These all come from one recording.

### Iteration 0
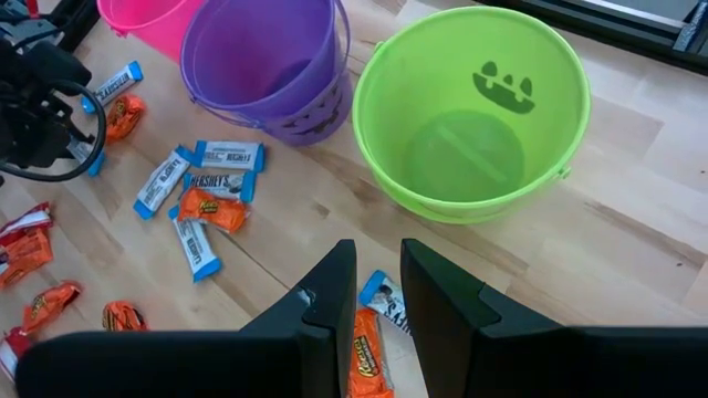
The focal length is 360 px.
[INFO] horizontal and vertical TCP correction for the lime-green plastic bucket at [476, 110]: Right: 10.6 cm and up: 1.3 cm
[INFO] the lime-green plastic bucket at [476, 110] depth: 33.9 cm

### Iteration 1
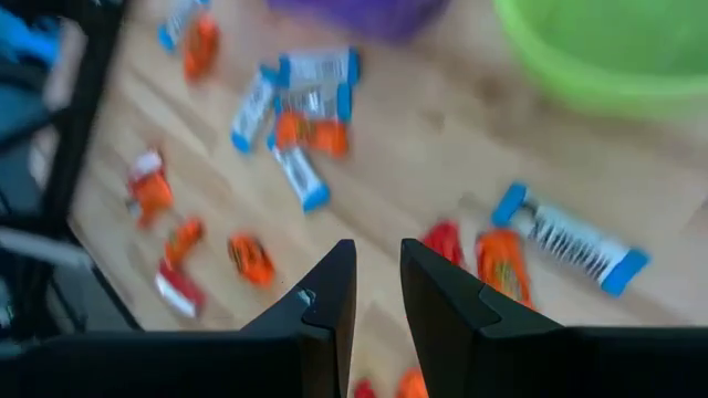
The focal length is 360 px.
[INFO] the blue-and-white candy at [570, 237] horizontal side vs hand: Right
